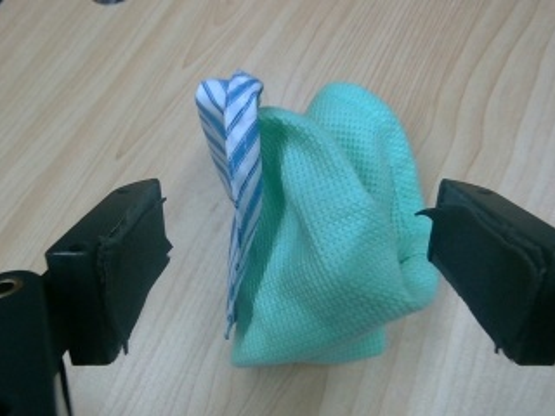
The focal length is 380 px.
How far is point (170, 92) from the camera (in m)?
0.246
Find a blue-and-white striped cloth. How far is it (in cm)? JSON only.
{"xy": [238, 146], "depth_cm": 13.6}
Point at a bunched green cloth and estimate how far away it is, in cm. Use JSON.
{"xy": [337, 252], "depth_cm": 13.2}
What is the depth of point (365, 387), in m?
0.175
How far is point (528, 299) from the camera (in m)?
0.070
